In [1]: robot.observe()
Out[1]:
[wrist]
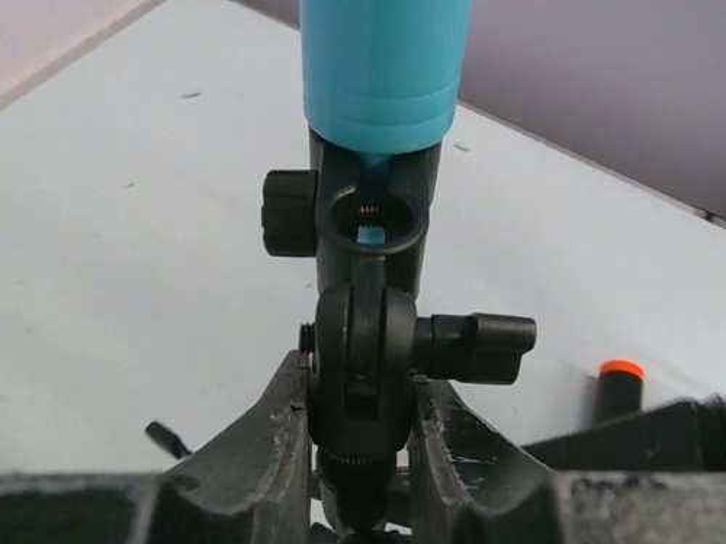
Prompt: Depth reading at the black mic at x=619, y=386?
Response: Maybe 44.5 cm.

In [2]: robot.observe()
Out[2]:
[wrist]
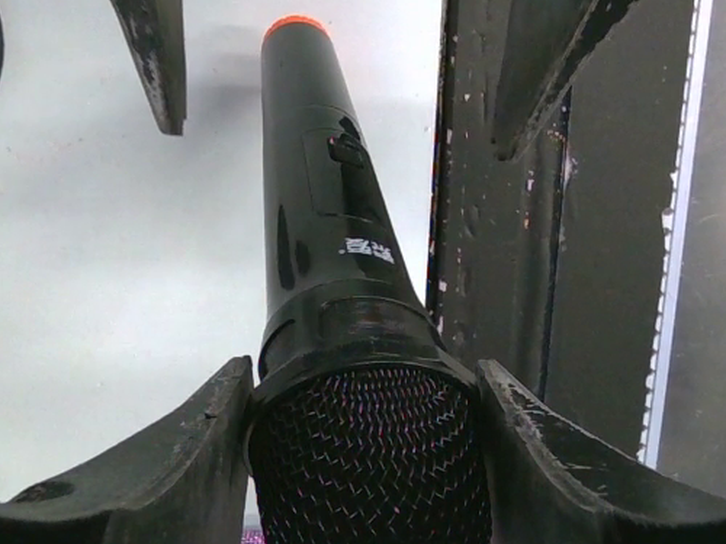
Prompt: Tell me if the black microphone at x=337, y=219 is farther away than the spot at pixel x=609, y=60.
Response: No.

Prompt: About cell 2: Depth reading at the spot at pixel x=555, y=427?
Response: I'd estimate 9.8 cm.

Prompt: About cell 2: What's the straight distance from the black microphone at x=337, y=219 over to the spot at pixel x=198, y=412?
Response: Close to 6.4 cm.

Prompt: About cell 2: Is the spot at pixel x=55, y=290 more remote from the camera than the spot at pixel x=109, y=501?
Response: Yes.

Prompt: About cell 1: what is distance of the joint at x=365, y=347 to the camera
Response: The camera is 11.6 cm from the joint at x=365, y=347.

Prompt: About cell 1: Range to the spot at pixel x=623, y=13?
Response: 56.2 cm from the camera.

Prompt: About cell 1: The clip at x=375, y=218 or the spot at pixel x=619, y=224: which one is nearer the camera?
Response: The clip at x=375, y=218 is in front.

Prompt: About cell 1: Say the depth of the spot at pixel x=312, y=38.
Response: The camera is 11.6 cm from the spot at pixel x=312, y=38.

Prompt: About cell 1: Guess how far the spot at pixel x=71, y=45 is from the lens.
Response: 67.7 cm from the camera.

